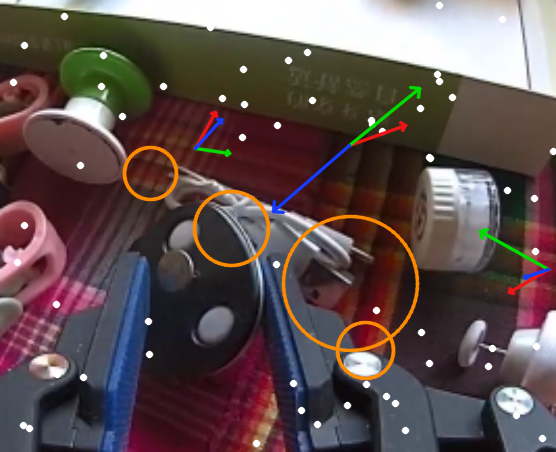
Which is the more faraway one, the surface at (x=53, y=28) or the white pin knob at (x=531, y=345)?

the surface at (x=53, y=28)

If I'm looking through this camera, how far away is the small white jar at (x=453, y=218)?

11.9 centimeters

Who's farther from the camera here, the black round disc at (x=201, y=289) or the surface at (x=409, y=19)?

the surface at (x=409, y=19)

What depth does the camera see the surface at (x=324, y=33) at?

18.9 centimeters

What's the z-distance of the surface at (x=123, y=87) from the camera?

14.9 centimeters

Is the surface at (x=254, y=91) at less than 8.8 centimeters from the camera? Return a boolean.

false

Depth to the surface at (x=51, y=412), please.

7.1 centimeters

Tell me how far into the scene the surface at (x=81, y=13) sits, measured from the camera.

14.7 centimeters

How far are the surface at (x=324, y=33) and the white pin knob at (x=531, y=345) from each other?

13.8 centimeters

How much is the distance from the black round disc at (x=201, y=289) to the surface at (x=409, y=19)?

14.4 centimeters

